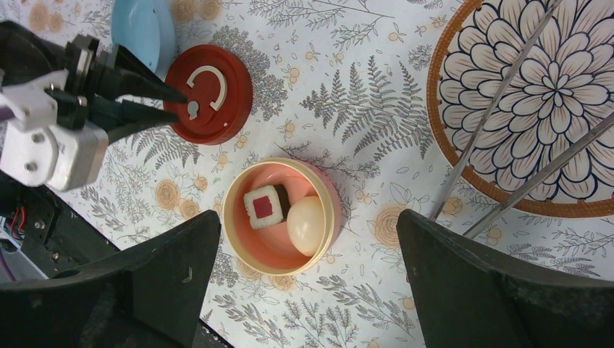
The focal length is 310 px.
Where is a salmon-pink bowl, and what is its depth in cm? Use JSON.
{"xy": [263, 246], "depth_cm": 33.4}
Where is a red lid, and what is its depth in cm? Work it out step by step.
Pixel: (205, 67)
Edge pixels: (205, 143), (211, 46)
Span in the image = sqrt((211 - 205)^2 + (143 - 46)^2) = 97 px
True span: about 11.2 cm
Depth = focal length * true span / span in the image = 310 * 11.2 / 97 = 35.8 cm
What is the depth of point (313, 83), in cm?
33.6
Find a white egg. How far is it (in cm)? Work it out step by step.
Pixel: (305, 214)
Edge pixels: (305, 197), (305, 255)
Span in the image = 255 - 197 = 58 px
True span: about 5.6 cm
Depth = focal length * true span / span in the image = 310 * 5.6 / 58 = 29.9 cm
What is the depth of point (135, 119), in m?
0.29
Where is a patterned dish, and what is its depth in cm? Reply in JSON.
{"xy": [557, 99], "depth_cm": 25.6}
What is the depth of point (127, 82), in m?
0.25
